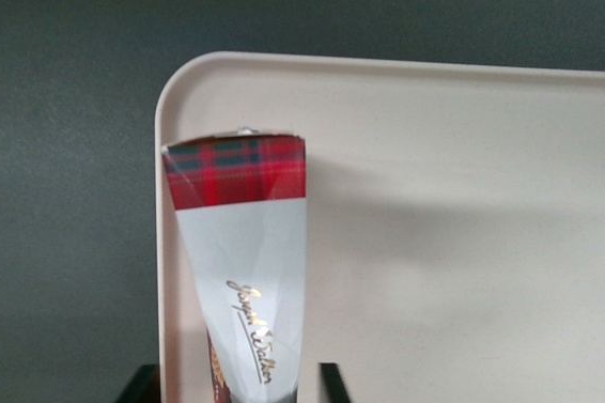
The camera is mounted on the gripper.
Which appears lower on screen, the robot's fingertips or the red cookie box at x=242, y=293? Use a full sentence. In the picture, the robot's fingertips appear lower than the red cookie box at x=242, y=293.
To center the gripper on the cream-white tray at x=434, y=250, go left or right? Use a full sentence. To grasp the cream-white tray at x=434, y=250, the jaws have to slide right.
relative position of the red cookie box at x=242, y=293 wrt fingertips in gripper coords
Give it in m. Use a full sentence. The arm brings its fingertips to the red cookie box at x=242, y=293 by translating the gripper 0.005 m to the right, 0.046 m up and 0.041 m back.
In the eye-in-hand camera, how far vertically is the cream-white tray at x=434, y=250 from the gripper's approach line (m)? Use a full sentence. Seen from the wrist camera, the cream-white tray at x=434, y=250 sits off the gripper axis vertically, at 0.037 m up.
